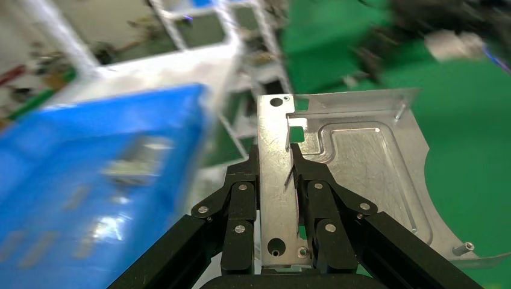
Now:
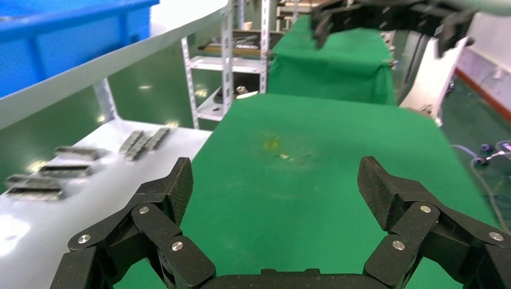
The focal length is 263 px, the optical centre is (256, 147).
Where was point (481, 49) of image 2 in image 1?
out of view
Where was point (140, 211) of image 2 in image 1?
on the gripper
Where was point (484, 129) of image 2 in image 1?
out of view
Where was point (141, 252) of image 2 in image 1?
on the gripper
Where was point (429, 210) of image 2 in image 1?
on the gripper
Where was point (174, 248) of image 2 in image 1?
on the gripper
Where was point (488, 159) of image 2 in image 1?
out of view
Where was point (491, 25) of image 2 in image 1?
out of view
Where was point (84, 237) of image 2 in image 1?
on the gripper
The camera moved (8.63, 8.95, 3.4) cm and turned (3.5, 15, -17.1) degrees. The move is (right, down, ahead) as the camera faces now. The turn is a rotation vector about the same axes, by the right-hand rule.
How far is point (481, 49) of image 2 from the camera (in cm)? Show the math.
Same point in image 1: out of view, so can't triangulate
Estimated depth ≈ 291.5 cm
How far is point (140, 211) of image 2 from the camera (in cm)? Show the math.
Same point in image 1: it moves with the camera, so can't triangulate
Estimated depth ≈ 10.6 cm
